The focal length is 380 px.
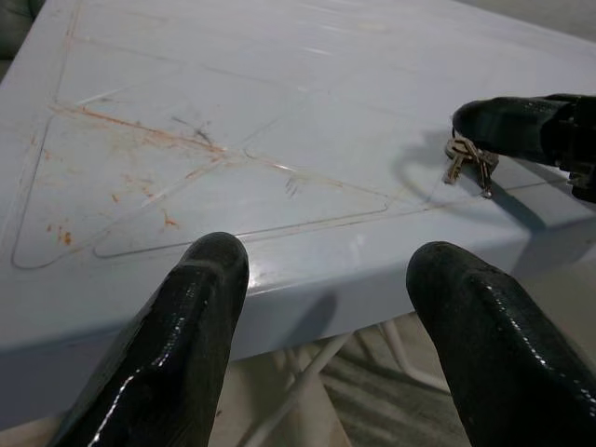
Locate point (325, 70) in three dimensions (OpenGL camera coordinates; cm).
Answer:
(2.1, 12.9, -32.3)

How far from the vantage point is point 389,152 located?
217 mm

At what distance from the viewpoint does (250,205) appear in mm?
166

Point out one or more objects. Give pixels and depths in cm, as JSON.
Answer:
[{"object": "keys", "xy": [454, 169], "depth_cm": 20.9}]

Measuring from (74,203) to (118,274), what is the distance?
0.047 m

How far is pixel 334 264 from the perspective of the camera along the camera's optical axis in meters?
0.146

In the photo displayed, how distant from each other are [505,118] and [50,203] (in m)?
0.216

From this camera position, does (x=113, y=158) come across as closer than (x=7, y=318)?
No

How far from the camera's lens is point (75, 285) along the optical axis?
0.400 feet

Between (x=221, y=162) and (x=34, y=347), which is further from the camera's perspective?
(x=221, y=162)

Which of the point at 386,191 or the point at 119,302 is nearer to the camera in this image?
the point at 119,302

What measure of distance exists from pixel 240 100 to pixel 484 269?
213mm

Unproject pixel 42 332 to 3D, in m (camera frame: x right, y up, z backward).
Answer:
(-0.074, -0.032, -0.108)

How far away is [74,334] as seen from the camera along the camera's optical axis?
0.363 ft

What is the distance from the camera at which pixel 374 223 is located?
16.6 cm

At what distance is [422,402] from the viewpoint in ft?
2.763

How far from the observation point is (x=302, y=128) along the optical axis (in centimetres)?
22.8

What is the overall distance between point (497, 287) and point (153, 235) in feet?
0.390
